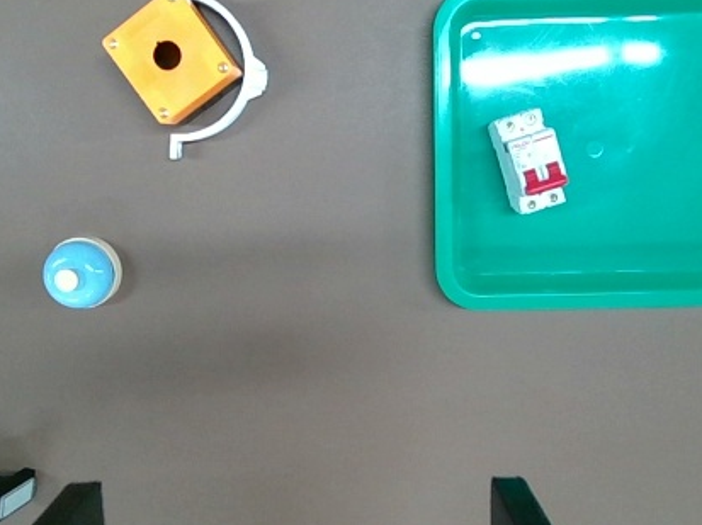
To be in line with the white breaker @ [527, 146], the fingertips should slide 0.154 m right.
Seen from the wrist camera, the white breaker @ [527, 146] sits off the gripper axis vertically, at 0.100 m up.
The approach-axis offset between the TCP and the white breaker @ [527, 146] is 0.341 m.
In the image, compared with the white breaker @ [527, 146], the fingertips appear lower.
